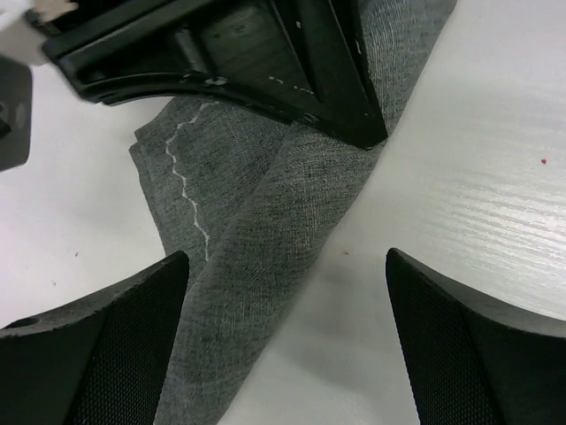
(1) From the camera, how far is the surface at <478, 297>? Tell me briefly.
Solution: The camera is separated from the surface at <478, 297> by 0.093 metres.
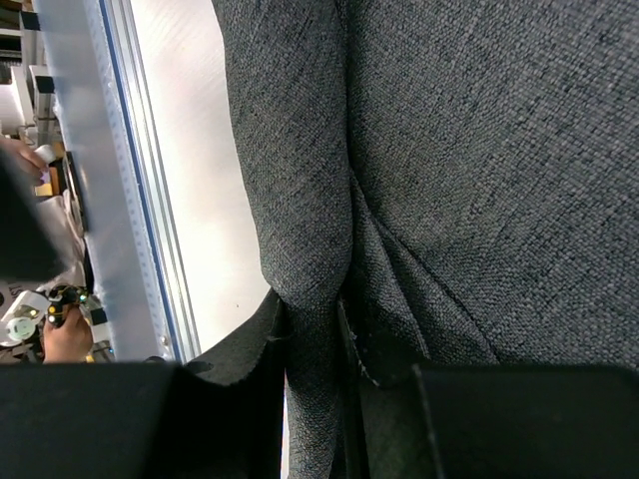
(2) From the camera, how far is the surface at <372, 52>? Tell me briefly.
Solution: The camera is separated from the surface at <372, 52> by 0.117 metres.
